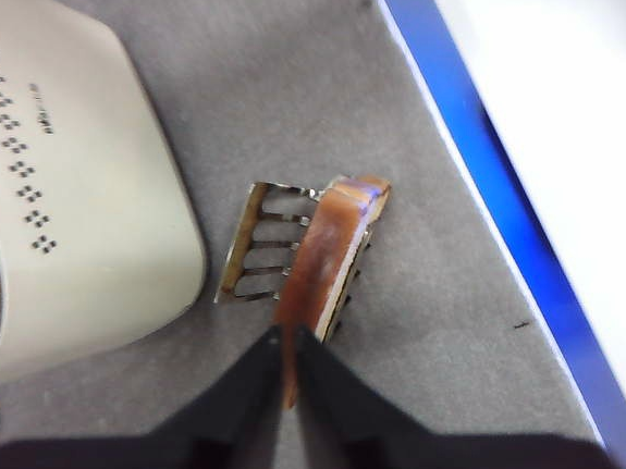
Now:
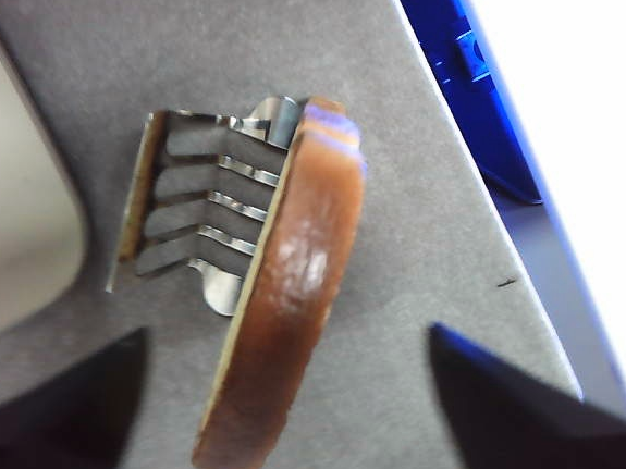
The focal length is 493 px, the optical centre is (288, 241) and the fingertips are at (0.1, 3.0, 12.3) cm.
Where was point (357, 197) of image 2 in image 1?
[357, 227]
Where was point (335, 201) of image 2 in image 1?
[342, 228]
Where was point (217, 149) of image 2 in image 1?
[299, 212]
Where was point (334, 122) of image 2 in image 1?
[360, 186]
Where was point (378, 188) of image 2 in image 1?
[417, 244]
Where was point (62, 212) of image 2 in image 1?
[190, 252]
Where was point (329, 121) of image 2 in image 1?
[354, 185]
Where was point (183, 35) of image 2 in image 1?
[284, 134]
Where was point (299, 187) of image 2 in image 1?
[318, 218]
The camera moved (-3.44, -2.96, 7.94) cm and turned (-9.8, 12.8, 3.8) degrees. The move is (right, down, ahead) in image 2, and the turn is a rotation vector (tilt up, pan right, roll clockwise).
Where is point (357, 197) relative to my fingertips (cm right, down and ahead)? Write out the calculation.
Same point in image 1: (357, 227)
Lens distortion: small
Without the rotation = (357, 227) rotated by (9.8, -12.8, -3.8) degrees = (242, 140)
Parallax in x = 242 - 357 = -115 px
Pixels from centre = 242 - 288 = -46 px
Depth = (focal length × move right - pixels from centre × move ahead) / parallax = (493 × (-3.44) - (-46) × 7.94) / (-115) = (-1695.92 - (-365.24)) / (-115) = -1330.68 / (-115) = 11.6 cm
Right of the camera = (x - centre x) × depth / focal length = (357 - 288) × 11.6 / 493 = 1.6 cm
Down from the camera = (y - centre y) × depth / focal length = (197 - 241) × 11.6 / 493 = -1.0 cm
Offset = (right, down, depth) - fingertips = (1.6, -1.0, 11.6) - (0.1, 3.0, 12.3) = (1.5, -4.0, -0.7) cm
Between the fingers? no
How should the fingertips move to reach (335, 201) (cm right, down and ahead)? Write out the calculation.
Same point in image 1: (342, 228)
Lens distortion: small
Without the rotation = (342, 228) rotated by (9.8, -12.8, -3.8) degrees = (227, 142)
Parallax in x = 227 - 335 = -108 px
Pixels from centre = 227 - 288 = -61 px
Depth = (focal length × move right - pixels from centre × move ahead) / parallax = (493 × (-3.44) - (-61) × 7.94) / (-108) = (-1695.92 - (-484.34)) / (-108) = -1211.58 / (-108) = 11.2 cm
Right of the camera = (x - centre x) × depth / focal length = (335 - 288) × 11.2 / 493 = 1.1 cm
Down from the camera = (y - centre y) × depth / focal length = (201 - 241) × 11.2 / 493 = -0.9 cm
Offset = (right, down, depth) - fingertips = (1.1, -0.9, 11.2) - (0.1, 3.0, 12.3) = (1.0, -3.9, -1.1) cm
Between the fingers? no
